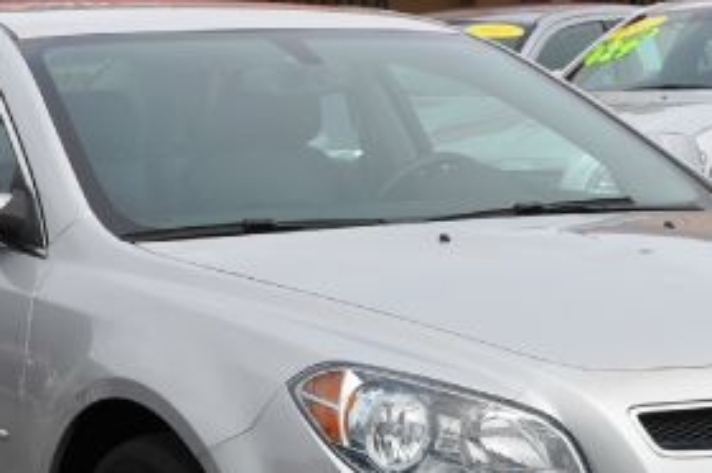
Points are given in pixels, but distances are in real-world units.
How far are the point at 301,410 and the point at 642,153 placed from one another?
1922 mm

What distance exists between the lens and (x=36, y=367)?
508cm

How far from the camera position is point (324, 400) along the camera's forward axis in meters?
4.40

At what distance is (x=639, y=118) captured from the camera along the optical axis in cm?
1275

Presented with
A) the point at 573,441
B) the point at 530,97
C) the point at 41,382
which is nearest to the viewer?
the point at 573,441

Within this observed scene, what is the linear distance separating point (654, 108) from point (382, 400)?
8776 millimetres

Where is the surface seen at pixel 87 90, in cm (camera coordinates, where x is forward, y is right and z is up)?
(561, -58, 32)

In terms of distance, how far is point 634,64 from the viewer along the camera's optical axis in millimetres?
13925

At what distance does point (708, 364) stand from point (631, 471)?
27cm

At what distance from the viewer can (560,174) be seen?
5.78 metres

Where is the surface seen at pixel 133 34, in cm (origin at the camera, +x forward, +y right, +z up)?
(588, -50, 46)

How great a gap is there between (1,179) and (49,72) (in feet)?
0.85

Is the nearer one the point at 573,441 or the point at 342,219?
the point at 573,441

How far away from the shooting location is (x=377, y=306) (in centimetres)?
466

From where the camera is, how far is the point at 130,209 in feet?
17.4

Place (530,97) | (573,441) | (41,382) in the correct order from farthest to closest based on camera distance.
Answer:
1. (530,97)
2. (41,382)
3. (573,441)

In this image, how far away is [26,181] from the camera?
5.42 metres

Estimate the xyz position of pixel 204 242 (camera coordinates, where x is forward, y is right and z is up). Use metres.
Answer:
(5.15, -0.30, -0.01)

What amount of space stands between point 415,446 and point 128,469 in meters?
0.70

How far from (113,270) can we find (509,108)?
141 cm

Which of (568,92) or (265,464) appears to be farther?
(568,92)

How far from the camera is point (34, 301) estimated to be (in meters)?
5.17
